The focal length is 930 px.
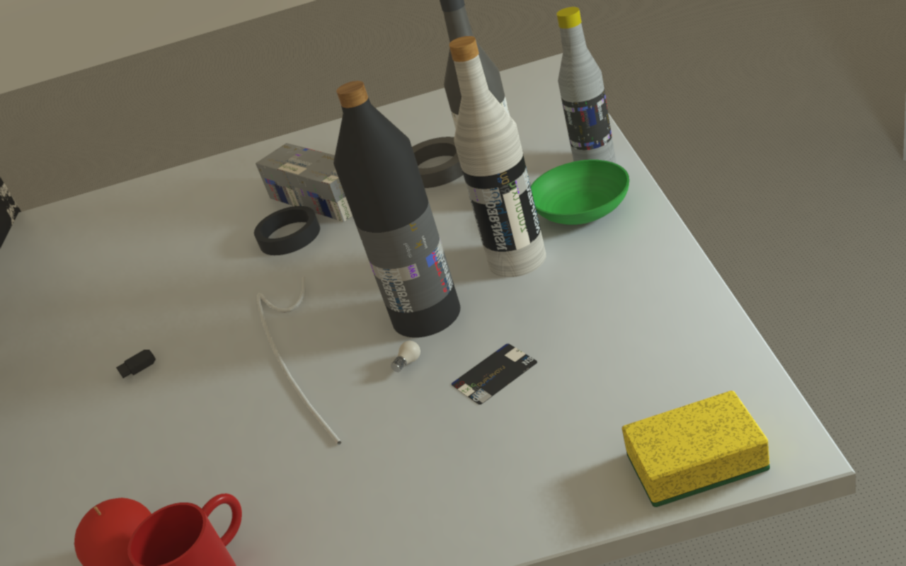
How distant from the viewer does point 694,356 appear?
0.979 metres

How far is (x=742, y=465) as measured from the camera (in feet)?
2.716

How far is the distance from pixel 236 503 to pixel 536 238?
1.593 feet

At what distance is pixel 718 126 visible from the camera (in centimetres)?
309.7

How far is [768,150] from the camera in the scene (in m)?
2.909

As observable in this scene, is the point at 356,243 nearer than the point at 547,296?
No

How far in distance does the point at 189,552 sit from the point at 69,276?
78.2 centimetres

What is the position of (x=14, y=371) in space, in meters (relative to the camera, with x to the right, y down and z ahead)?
(-0.604, 0.122, 1.283)

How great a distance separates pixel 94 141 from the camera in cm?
440.3

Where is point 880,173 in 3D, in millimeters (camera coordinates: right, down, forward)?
(1226, -313, 2666)

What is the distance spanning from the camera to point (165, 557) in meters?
0.897

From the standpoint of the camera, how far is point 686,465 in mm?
816

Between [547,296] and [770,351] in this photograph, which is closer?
[770,351]

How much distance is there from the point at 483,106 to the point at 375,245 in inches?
7.85

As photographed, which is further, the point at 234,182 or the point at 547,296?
the point at 234,182

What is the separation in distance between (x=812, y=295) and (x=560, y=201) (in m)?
1.296

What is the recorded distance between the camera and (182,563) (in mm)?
825
